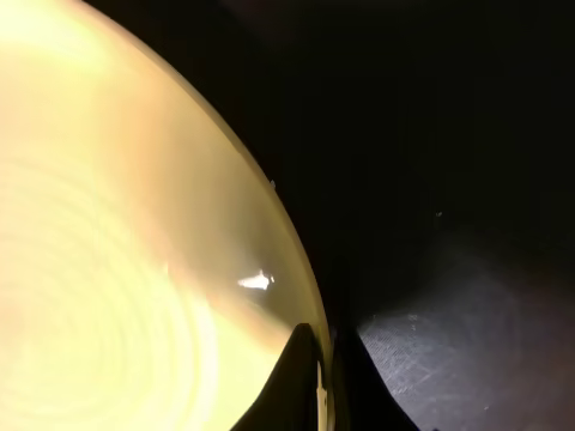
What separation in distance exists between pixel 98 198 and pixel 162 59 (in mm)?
39

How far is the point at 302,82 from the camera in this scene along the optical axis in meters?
0.09

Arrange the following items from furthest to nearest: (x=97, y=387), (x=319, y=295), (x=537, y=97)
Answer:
1. (x=97, y=387)
2. (x=319, y=295)
3. (x=537, y=97)

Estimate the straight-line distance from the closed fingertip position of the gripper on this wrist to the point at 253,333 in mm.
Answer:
20

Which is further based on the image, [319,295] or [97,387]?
[97,387]

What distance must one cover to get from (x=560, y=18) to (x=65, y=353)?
15.1 centimetres

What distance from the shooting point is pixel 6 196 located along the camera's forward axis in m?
0.11

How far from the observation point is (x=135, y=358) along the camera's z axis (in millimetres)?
114

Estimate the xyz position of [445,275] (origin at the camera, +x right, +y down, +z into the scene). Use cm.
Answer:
(3.9, 1.5, 9.3)

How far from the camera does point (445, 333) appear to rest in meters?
0.10

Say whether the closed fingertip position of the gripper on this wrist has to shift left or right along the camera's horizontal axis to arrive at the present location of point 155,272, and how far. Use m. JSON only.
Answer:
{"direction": "left", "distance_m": 0.042}

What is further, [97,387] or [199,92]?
[97,387]

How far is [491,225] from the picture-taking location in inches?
3.44

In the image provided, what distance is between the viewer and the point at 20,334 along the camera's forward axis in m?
0.12

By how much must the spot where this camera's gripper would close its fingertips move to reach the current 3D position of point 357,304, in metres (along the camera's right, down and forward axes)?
(0.011, -0.011, 0.005)

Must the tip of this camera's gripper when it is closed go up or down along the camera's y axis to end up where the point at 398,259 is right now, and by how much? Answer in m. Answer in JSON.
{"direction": "up", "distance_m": 0.024}

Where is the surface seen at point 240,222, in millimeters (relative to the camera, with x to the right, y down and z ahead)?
(-11, 2, 98)

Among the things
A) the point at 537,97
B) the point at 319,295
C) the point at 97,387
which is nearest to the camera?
the point at 537,97

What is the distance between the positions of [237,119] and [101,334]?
0.07m

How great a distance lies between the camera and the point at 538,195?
84 mm

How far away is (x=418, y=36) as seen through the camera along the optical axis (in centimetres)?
8.0

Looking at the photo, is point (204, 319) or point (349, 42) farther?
point (204, 319)

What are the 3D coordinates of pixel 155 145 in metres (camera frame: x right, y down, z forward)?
(-0.032, -0.017, 0.096)

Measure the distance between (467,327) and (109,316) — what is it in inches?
3.81

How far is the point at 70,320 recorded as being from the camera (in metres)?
0.12

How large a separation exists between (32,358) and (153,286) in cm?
4.9

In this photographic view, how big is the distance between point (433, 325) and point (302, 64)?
7.2cm
